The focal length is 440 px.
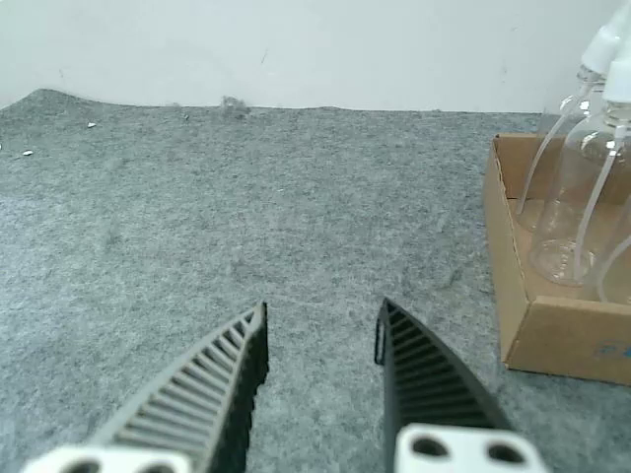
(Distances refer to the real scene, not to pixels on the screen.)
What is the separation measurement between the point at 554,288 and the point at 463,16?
12.78 inches

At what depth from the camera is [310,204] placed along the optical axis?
41.4cm

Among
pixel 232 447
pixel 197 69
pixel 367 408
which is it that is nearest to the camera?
pixel 232 447

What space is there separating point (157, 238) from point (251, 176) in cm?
11.7

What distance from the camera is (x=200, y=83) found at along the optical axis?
0.59 metres

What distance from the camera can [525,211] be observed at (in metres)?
0.37

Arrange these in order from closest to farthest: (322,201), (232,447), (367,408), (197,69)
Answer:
(232,447)
(367,408)
(322,201)
(197,69)

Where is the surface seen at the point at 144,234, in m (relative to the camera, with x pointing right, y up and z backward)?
(-0.150, 0.005, -0.393)

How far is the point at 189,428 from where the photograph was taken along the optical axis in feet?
0.27

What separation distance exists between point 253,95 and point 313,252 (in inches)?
12.36

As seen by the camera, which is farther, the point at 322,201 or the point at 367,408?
the point at 322,201

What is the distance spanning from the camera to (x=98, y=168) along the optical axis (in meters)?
0.48

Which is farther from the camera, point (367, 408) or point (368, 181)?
point (368, 181)

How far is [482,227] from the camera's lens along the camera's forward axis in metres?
0.38

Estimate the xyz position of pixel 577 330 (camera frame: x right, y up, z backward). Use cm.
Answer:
(13.7, -4.7, -23.3)

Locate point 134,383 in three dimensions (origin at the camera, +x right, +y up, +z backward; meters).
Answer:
(-0.111, -0.089, -0.276)

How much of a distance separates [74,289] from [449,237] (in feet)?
0.99

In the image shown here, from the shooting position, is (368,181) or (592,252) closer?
(592,252)

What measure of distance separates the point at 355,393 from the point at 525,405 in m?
0.10

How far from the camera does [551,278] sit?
32.1 cm

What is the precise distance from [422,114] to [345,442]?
40.4cm

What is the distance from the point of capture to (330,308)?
12.44 inches

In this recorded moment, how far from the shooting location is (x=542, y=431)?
0.24 meters
